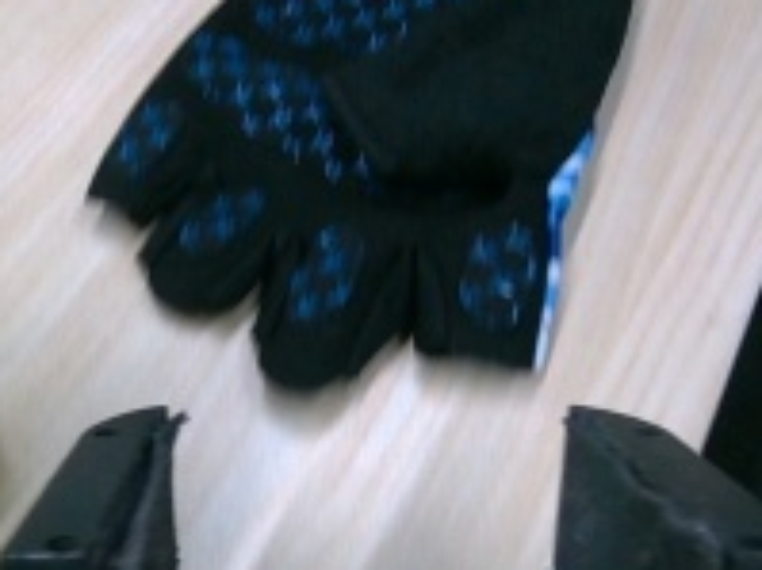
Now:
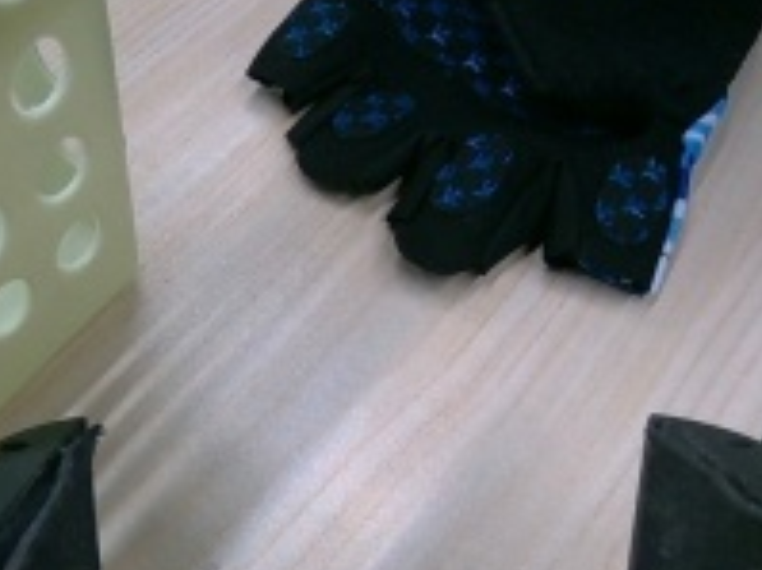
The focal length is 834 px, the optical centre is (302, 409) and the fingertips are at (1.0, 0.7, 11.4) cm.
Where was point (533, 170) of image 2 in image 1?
[389, 259]
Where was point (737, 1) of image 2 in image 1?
[586, 30]
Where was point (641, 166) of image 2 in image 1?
[504, 233]
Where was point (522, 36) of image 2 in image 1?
[362, 112]
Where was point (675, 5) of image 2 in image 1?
[524, 42]
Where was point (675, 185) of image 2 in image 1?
[545, 246]
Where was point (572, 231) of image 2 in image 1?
[439, 322]
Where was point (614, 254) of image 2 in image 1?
[486, 340]
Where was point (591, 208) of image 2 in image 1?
[455, 293]
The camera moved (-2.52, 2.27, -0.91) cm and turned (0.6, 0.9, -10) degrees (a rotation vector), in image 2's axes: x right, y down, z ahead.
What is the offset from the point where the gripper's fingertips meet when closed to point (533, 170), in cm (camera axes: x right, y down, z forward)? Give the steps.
Same point in image 1: (389, 259)
Lens distortion: small
Corrected for the turn = (389, 259) rotated by (-0.6, -0.9, 10) degrees = (400, 284)
Parallax in x = 400 − 533 = -133 px
Pixels from centre = 400 − 302 = 98 px
Depth = (focal length × move right − pixels from centre × move ahead) ÷ parallax = (834 × (-2.52) − 98 × (-0.91)) ÷ (-133) = (-2101.68 − (-89.18)) ÷ (-133) = -2012.5 ÷ (-133) = 15.1 cm
Right of the camera = (x − centre x) × depth ÷ focal length = (533 − 302) × 15.1 ÷ 834 = 4.2 cm
Down from the camera = (y − centre y) × depth ÷ focal length = (170 − 409) × 15.1 ÷ 834 = -4.3 cm
Offset = (right, down, depth) − fingertips = (4.2, -4.3, 15.1) − (1.0, 0.7, 11.4) = (3.2, -5.0, 3.7) cm
Between the fingers? no
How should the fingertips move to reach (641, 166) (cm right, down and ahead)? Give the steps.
Same point in image 1: (504, 233)
Lens distortion: small
Corrected for the turn = (504, 233) rotated by (-0.6, -0.9, 10) degrees = (516, 279)
Parallax in x = 516 − 641 = -125 px
Pixels from centre = 516 − 302 = 214 px
Depth = (focal length × move right − pixels from centre × move ahead) ÷ parallax = (834 × (-2.52) − 214 × (-0.91)) ÷ (-125) = (-2101.68 − (-194.74)) ÷ (-125) = -1906.94 ÷ (-125) = 15.3 cm
Right of the camera = (x − centre x) × depth ÷ focal length = (641 − 302) × 15.3 ÷ 834 = 6.2 cm
Down from the camera = (y − centre y) × depth ÷ focal length = (166 − 409) × 15.3 ÷ 834 = -4.5 cm
Offset = (right, down, depth) − fingertips = (6.2, -4.5, 15.3) − (1.0, 0.7, 11.4) = (5.2, -5.2, 3.9) cm
Between the fingers? no
